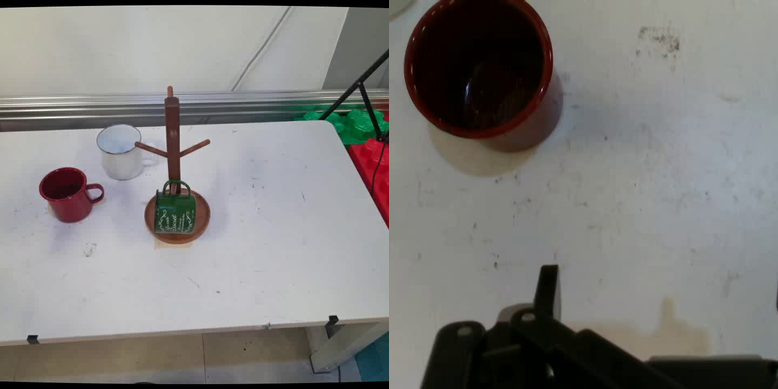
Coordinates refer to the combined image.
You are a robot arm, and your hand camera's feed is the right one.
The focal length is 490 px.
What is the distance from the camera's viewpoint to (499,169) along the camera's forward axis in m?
0.406

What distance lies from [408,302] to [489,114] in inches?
6.66

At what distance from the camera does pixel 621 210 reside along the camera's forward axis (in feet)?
1.283

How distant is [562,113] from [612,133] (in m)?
0.044

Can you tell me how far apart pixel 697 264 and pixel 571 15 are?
0.746ft

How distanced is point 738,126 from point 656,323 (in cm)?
16.5

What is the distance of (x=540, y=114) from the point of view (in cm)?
36.1

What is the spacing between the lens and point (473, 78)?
0.411 meters

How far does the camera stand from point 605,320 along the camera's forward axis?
38.5 centimetres

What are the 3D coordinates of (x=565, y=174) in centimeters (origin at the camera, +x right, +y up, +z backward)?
(-1.5, 1.6, -39.9)

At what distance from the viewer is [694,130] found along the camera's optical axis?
38.9 centimetres

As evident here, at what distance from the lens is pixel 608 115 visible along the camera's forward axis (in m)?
0.398

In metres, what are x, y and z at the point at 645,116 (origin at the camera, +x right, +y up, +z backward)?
(0.050, 0.062, -0.395)

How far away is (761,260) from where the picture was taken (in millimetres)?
375

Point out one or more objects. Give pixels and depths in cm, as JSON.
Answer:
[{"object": "red mug", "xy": [480, 72], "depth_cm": 41.2}]
